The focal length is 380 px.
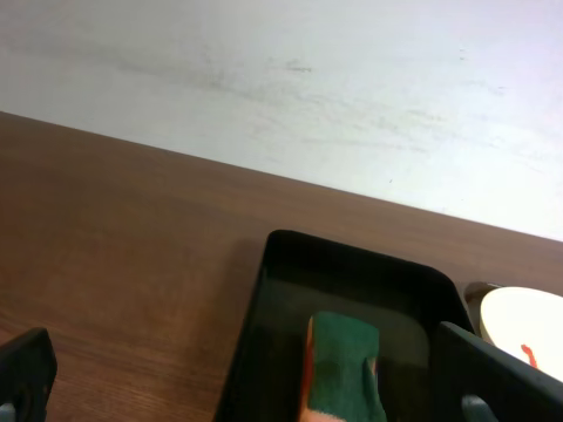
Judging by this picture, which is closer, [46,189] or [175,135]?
[46,189]

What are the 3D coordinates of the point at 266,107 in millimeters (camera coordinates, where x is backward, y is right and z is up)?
(-596, -24, 162)

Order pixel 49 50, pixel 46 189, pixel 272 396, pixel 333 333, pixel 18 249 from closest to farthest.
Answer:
pixel 272 396 → pixel 333 333 → pixel 18 249 → pixel 46 189 → pixel 49 50

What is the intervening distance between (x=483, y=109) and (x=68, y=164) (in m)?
0.60

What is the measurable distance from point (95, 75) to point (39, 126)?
0.430ft

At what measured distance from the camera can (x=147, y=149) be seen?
614 mm

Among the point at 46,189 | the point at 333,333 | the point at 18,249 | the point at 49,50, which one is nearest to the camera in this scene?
the point at 333,333

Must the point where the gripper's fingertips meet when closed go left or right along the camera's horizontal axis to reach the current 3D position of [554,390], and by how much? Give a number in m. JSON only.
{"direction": "right", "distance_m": 0.055}

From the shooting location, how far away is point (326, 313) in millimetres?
321

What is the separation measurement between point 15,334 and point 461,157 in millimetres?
608

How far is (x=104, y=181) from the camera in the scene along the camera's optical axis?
1.617 feet

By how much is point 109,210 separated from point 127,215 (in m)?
0.02

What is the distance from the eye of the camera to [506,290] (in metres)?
0.43

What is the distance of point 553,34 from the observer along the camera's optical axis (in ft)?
1.72

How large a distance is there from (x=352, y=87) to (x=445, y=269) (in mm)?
285

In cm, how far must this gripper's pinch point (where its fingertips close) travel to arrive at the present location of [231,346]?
22.9

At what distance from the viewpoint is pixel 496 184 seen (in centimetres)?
62.2

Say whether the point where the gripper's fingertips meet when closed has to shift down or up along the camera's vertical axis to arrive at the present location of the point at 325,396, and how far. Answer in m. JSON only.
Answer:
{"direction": "down", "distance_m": 0.090}

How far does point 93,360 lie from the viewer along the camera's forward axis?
10.37 inches

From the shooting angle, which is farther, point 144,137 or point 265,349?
point 144,137

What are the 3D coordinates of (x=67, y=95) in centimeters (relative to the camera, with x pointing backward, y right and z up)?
(-61.2, -36.3, 19.7)

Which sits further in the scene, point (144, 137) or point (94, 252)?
point (144, 137)

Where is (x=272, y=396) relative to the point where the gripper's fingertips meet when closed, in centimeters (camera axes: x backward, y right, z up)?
(-18.2, 0.3, -10.2)

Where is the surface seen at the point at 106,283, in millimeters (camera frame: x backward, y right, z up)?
(-333, -160, -66)

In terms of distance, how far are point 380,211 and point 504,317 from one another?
0.757ft

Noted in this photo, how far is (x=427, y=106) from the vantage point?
0.58m

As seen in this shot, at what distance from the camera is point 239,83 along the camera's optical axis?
1.911ft
